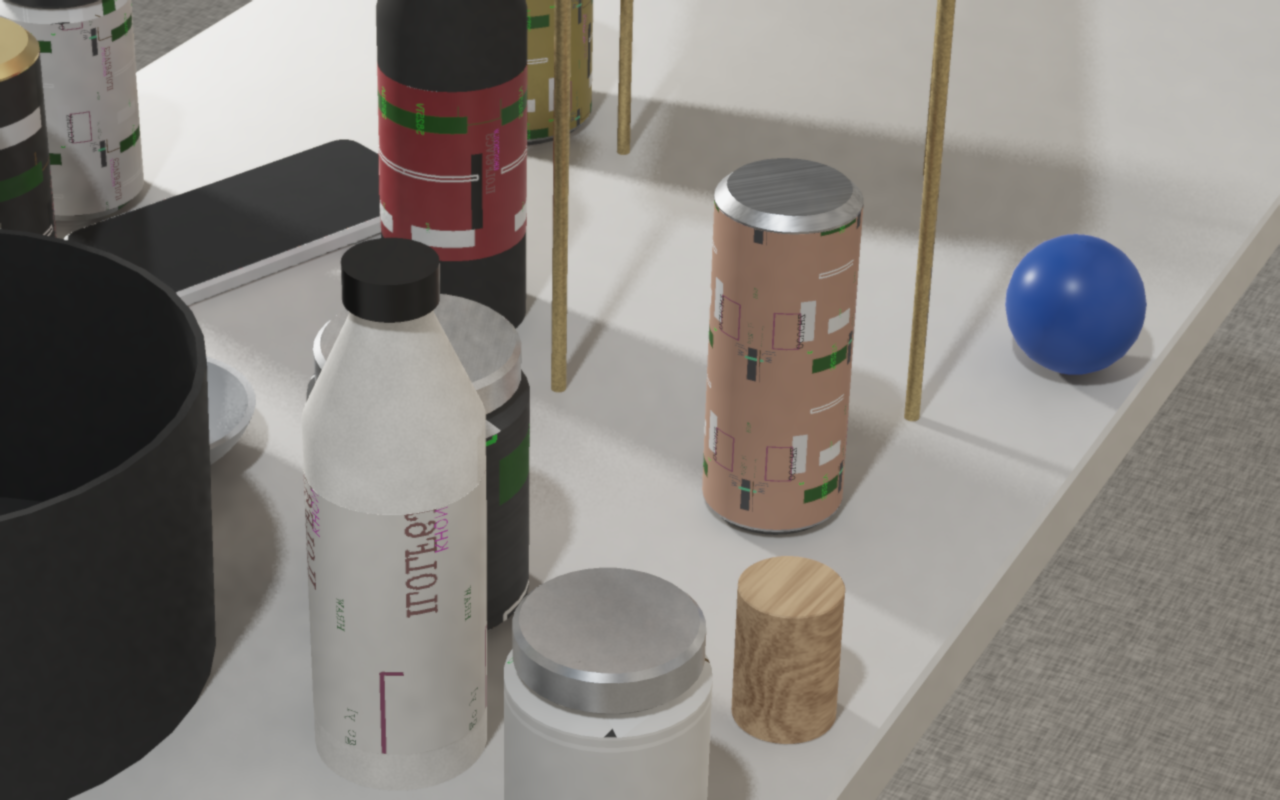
<question>If I'm looking through this camera, how far away is the point at (881, 200)? Use m.</question>
<answer>1.321 metres</answer>
<question>Who is nearer to the camera, the bottle at (396, 532) or the phone at (250, 221)?</question>
<answer>the bottle</answer>
<question>quick q: the can at (780, 344) under 1.9 metres from the cam? Reply YES or NO.</question>
<answer>YES</answer>
<question>From this vantage point, how far off is the point at (1239, 254)? Use m.</question>
<answer>1.289 metres</answer>
<question>Depth-wise, which is further back, the jar at (607, 691) or the point at (448, 289)?</question>
<answer>the point at (448, 289)</answer>
<question>What is the distance between the camera and the point at (540, 118)? Use m.</question>
<answer>1.350 metres</answer>
<question>Tell me the distance from the viewpoint to the point at (718, 399). Use m.</question>
<answer>1.068 metres</answer>
